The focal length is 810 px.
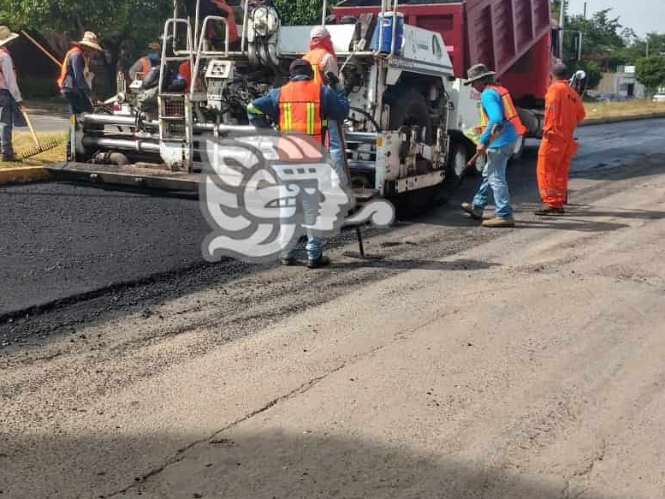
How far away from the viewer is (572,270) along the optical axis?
6.30 metres

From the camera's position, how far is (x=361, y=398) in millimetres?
3828

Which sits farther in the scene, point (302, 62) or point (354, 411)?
point (302, 62)

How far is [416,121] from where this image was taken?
9038 mm

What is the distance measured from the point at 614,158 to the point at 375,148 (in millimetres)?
8408

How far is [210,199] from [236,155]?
533 mm

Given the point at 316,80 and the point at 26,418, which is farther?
the point at 316,80

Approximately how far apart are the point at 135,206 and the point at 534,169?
25.2ft

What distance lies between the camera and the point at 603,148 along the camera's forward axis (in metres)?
16.9

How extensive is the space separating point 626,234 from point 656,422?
4.44 m

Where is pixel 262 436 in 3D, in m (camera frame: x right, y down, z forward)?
(-0.29, 0.78, 3.45)

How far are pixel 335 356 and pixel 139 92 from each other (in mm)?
5221

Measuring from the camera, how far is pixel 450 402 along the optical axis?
12.5 ft

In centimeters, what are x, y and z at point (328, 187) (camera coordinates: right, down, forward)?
(-4, -52, 679)

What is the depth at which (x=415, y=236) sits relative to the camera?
7.67m

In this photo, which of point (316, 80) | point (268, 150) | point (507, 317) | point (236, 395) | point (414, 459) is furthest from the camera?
point (268, 150)

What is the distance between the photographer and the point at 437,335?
15.5 ft

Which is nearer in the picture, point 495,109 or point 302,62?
point 302,62

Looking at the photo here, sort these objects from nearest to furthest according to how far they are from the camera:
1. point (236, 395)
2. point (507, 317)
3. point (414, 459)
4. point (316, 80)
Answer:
point (414, 459)
point (236, 395)
point (507, 317)
point (316, 80)

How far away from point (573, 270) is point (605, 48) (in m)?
71.6

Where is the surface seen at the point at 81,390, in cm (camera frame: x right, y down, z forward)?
(-120, 67, 389)

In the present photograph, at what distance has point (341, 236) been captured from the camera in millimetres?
7539

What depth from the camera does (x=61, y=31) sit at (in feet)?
87.0
